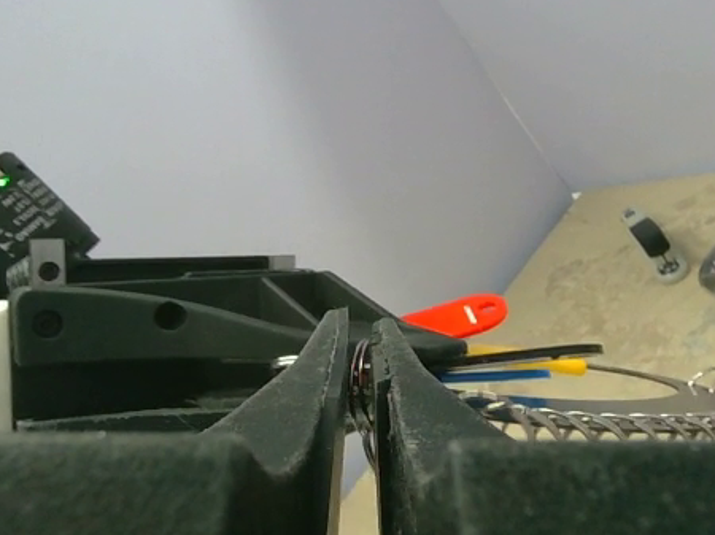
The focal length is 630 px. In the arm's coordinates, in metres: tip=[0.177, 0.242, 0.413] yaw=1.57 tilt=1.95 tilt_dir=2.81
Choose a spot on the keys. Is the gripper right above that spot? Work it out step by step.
Keys: at (459, 315)
Spot straight below the gripper: below the picture
Error right in the picture: about 0.014 m
Error up in the picture: about 0.040 m
Picture right, in the arm's axes = (cos(yaw), sin(yaw)) = (cos(1.57), sin(1.57)) = (0.001, 1.000)
Picture up, in the arm's axes = (-sin(yaw), cos(yaw)) = (-1.000, 0.001)
Move = error right * picture right + error up * picture up = 0.014 * (0.001, 1.000) + 0.040 * (-1.000, 0.001) = (-0.040, 0.014) m
Goal = tip + move = (0.177, 0.242) + (-0.040, 0.014) = (0.137, 0.256) m
Length of the move = sqrt((-0.040)^2 + 0.014^2) = 0.042 m
Lined up (within 0.02 m)? 0.042 >= 0.02, so no
